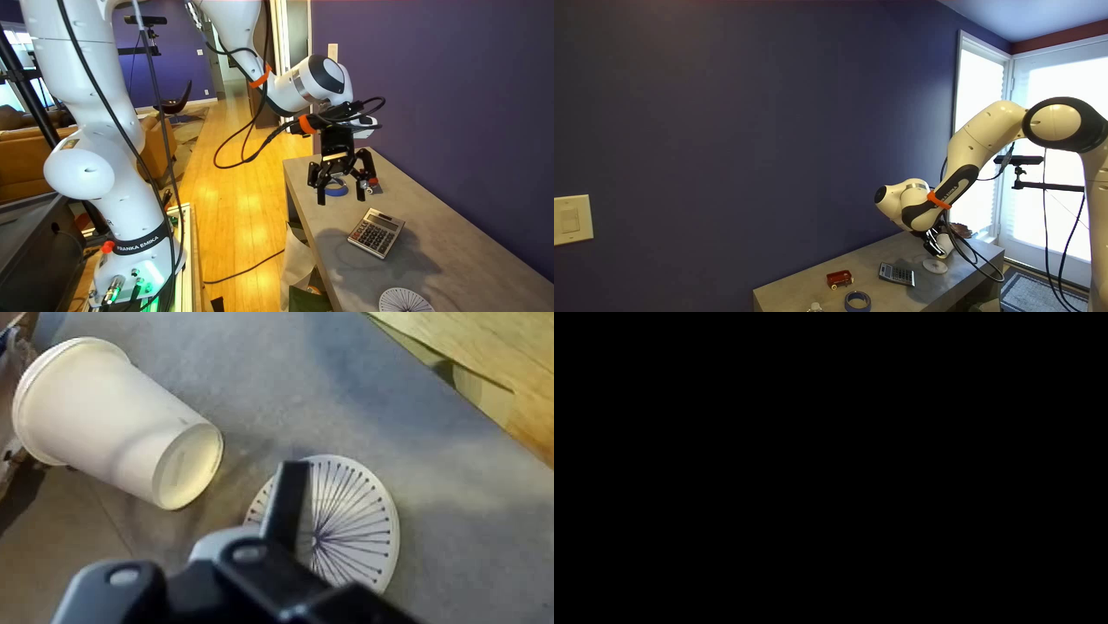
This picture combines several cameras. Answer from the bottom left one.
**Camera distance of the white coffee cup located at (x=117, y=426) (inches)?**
16.6 in

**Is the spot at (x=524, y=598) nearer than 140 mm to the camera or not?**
no

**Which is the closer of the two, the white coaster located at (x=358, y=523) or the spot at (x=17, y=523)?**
the white coaster located at (x=358, y=523)

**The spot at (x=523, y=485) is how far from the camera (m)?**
0.341 m

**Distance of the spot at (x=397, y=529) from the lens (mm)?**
369 mm

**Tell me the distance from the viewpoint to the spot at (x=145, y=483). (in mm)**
419 mm

